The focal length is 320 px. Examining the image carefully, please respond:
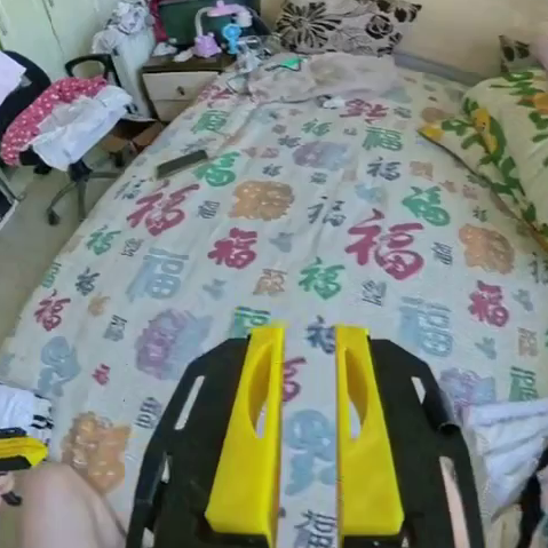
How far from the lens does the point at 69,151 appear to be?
1.218m

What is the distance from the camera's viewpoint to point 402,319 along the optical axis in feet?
2.276

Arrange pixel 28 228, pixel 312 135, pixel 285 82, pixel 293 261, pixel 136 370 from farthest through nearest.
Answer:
pixel 28 228
pixel 285 82
pixel 312 135
pixel 293 261
pixel 136 370

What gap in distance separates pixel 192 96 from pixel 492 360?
1.927 m

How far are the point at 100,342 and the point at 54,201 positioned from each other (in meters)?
1.496

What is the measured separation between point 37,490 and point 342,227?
0.967 metres

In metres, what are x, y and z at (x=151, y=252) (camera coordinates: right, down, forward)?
(-0.341, -0.068, 0.874)

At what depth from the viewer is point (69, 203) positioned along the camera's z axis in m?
1.795

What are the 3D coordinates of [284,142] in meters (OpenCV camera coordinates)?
(0.031, -0.475, 1.128)

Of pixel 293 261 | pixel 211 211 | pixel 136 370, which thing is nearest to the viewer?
pixel 136 370

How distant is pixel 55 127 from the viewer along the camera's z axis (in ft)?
4.039

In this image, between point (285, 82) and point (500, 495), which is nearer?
point (500, 495)

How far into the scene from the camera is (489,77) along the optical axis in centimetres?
139.1

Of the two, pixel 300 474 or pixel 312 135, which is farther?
pixel 312 135

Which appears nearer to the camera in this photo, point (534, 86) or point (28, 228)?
point (534, 86)

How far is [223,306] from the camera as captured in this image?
2.471ft

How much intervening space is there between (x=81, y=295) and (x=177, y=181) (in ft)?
1.554

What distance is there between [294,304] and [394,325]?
0.233 metres

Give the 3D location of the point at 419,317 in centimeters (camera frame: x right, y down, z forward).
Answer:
(33.8, 9.3, 69.4)

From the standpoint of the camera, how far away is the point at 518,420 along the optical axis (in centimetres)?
49.7

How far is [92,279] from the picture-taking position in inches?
33.28

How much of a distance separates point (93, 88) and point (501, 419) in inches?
81.95

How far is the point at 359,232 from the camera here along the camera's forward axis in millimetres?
846
